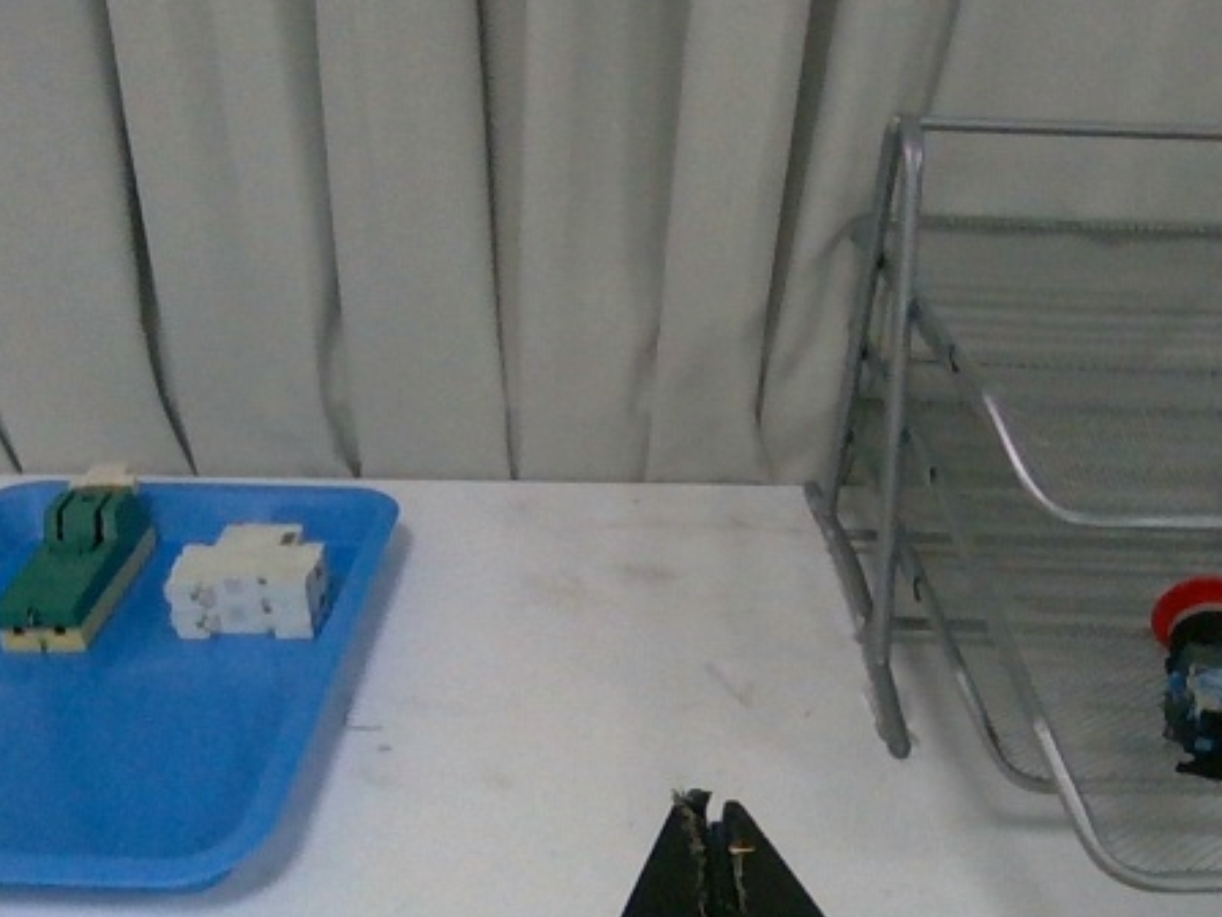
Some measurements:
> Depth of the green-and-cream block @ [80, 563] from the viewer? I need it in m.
0.60 metres
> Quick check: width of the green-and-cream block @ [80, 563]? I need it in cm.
6 centimetres
